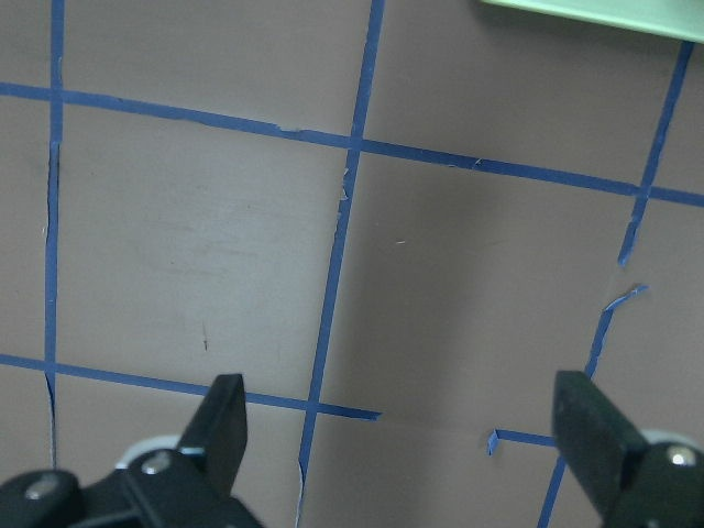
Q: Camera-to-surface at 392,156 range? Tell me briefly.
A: Maybe 41.3cm.
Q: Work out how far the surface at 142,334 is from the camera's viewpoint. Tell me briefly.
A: Close to 45.1cm.
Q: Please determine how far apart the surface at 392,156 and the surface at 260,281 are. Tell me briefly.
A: I'd say 15.2cm.
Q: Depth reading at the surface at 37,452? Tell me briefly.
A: The depth is 48.2cm.
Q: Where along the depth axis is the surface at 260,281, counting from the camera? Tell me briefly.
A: Maybe 43.8cm.
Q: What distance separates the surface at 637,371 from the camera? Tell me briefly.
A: Its depth is about 45.8cm.
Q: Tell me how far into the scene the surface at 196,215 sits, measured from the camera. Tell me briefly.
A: Close to 42.5cm.
